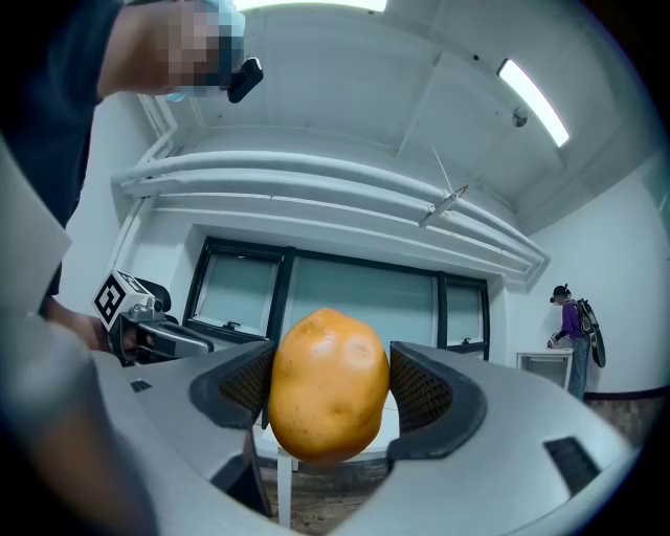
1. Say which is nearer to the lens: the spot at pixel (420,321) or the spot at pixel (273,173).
The spot at pixel (273,173)
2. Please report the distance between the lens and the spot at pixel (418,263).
1.59 meters
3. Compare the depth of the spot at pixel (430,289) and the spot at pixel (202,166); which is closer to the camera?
The spot at pixel (202,166)
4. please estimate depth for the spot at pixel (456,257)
1.52 meters
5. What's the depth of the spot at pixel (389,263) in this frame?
1.70 meters
